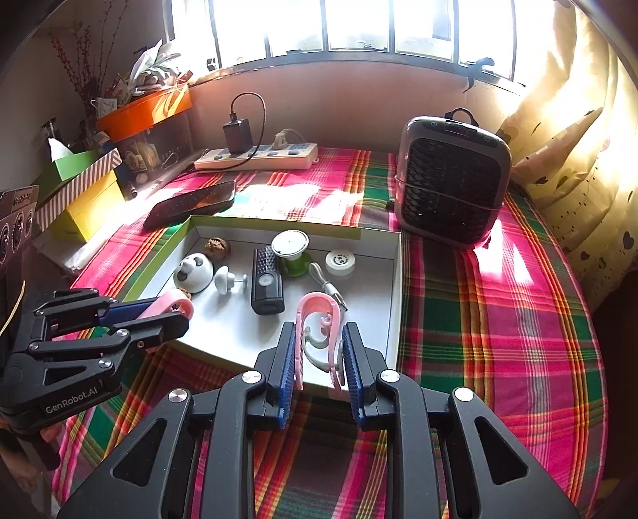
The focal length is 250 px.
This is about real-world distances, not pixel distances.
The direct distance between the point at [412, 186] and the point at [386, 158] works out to 0.245 meters.
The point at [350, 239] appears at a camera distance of 0.232 meters.
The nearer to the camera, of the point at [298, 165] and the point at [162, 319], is the point at [162, 319].
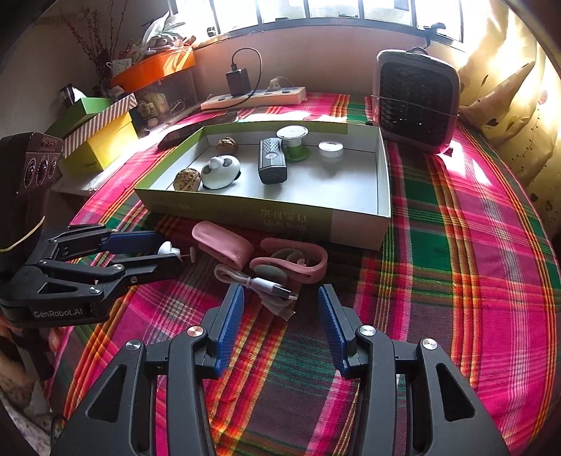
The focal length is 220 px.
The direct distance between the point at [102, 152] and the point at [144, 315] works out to 0.459 meters.
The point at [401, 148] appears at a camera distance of 0.233 meters.
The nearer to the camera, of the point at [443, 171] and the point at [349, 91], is the point at [443, 171].
